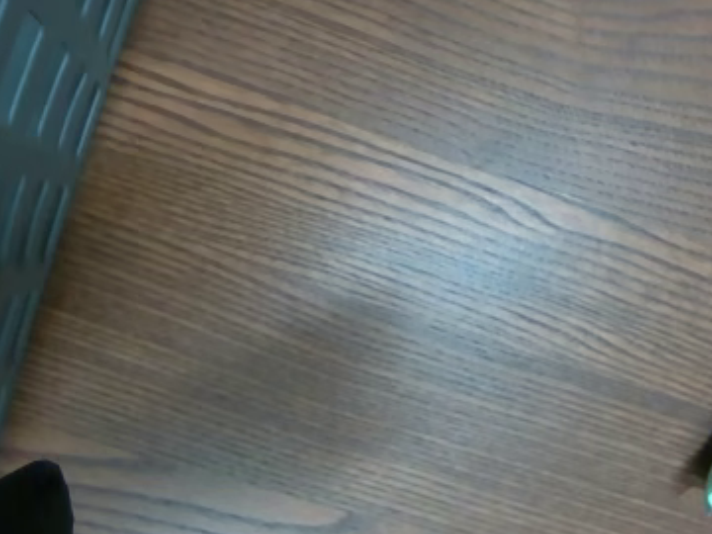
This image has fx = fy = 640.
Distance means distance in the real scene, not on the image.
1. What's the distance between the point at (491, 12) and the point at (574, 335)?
About 15.0 cm apart.
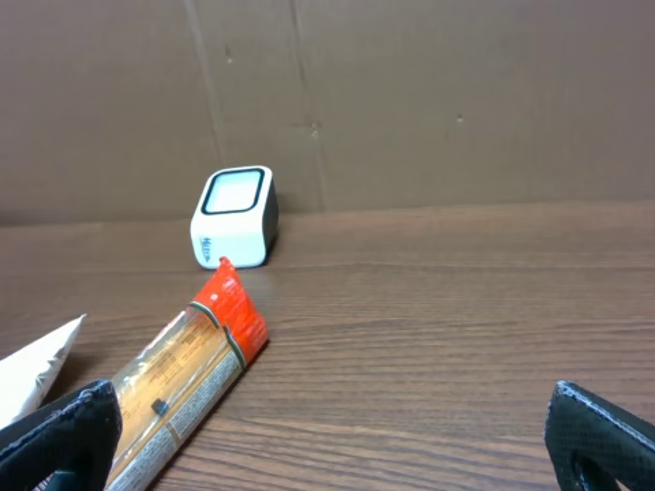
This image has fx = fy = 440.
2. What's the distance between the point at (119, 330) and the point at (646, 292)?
About 50.6 cm apart.
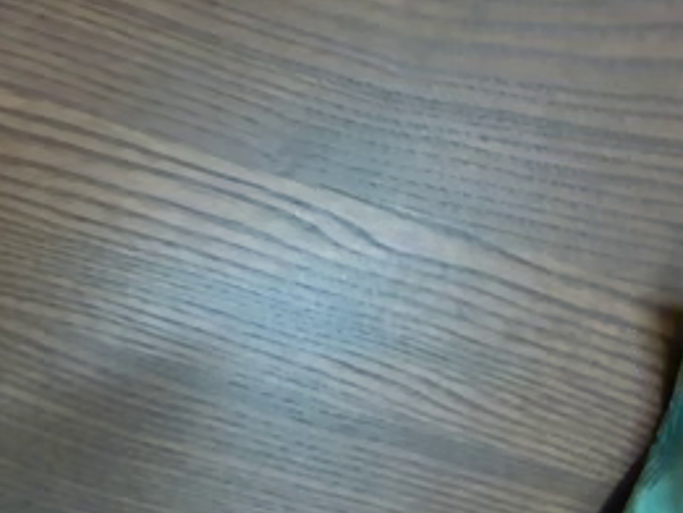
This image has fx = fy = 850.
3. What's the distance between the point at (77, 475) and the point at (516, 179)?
About 18.6 cm apart.
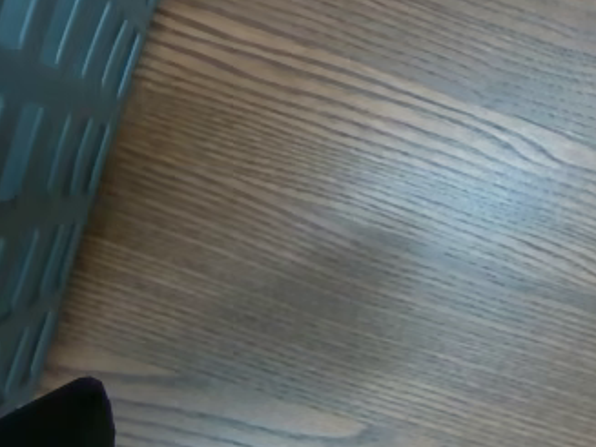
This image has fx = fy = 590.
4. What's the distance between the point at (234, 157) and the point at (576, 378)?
About 19.8 cm apart.
